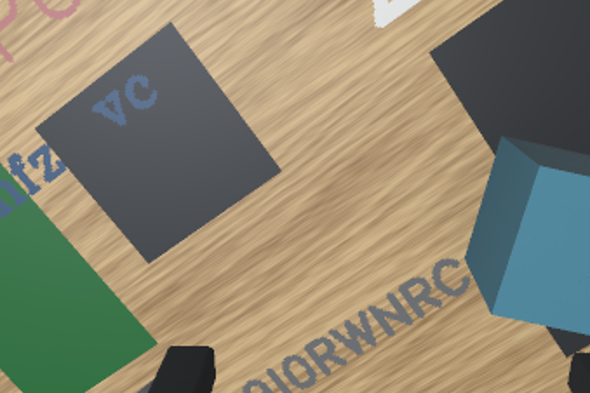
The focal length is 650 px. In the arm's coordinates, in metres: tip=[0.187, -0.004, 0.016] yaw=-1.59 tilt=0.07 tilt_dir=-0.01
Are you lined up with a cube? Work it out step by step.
Cube: at (575, 240)
Spot straight below the gripper: (374, 235)
Gap right in the image ≈ 0.047 m
Gap up in the image ≈ 0.013 m
Image right, in the arm's axes = (cos(yaw), sin(yaw)) = (cos(-1.59), sin(-1.59)) = (-0.019, -1.000)
Image up, in the arm's axes = (-sin(yaw), cos(yaw)) = (1.000, -0.019)
Move = gap right * image right + gap up * image up = 0.047 * (-0.019, -1.000) + 0.013 * (1.000, -0.019) = (0.012, -0.047) m
New position = tip + move = (0.187, -0.004) + (0.012, -0.047) = (0.199, -0.051) m
Length of the move = sqrt(0.012^2 + (-0.047)^2) = 0.049 m
Lined up (within 0.02 m)? 0.049 >= 0.02, so no
